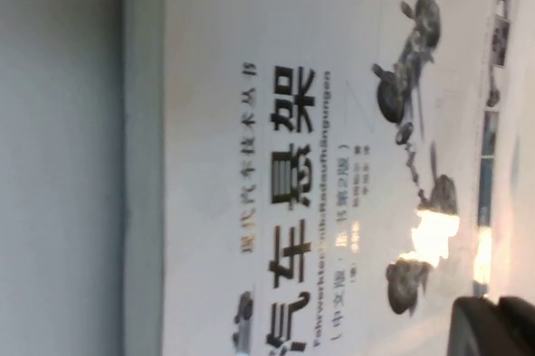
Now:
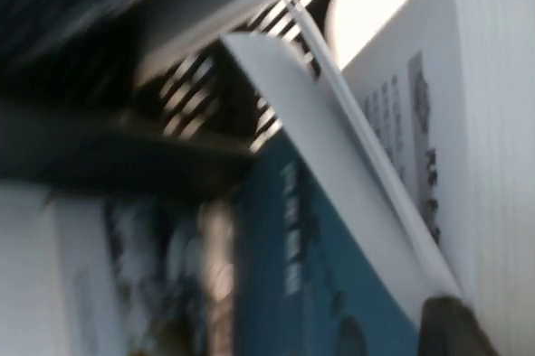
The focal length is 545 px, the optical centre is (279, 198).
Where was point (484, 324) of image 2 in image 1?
moved
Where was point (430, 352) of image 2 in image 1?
on the gripper
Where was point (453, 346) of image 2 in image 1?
on the gripper
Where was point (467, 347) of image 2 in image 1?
on the gripper
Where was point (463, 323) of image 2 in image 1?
on the gripper
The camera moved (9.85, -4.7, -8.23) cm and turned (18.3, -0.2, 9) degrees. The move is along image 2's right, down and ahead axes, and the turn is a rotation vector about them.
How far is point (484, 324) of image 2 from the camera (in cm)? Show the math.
In image 1: it moved, so can't triangulate
Depth by eye ≈ 10.5 cm
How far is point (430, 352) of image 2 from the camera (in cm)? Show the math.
In image 1: it moves with the camera, so can't triangulate
Depth by eye ≈ 9.9 cm
